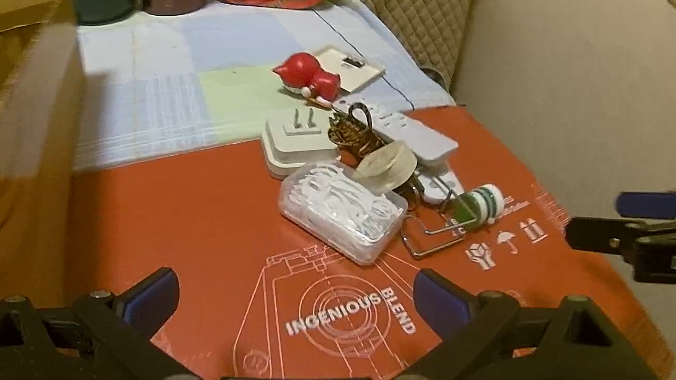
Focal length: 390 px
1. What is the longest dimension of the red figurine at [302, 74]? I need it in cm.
6.6
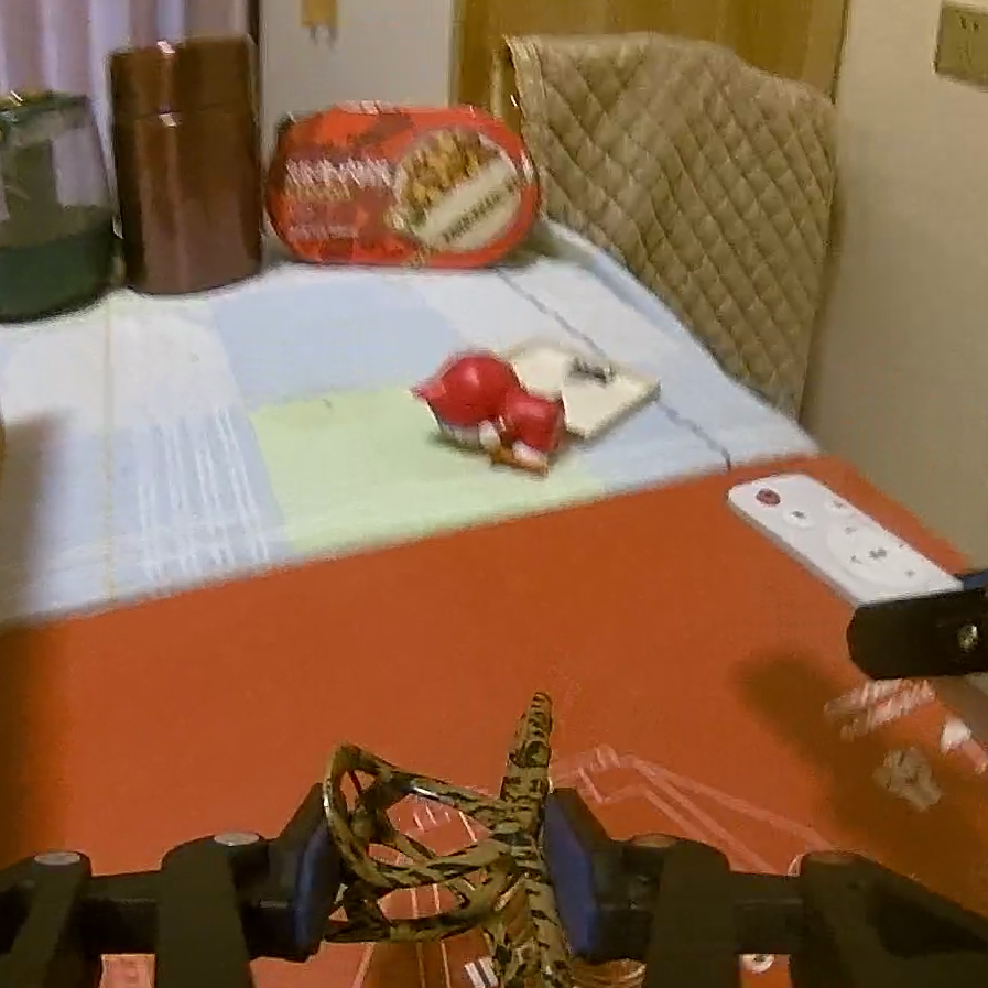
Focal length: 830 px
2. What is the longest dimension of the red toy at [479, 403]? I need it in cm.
6.7
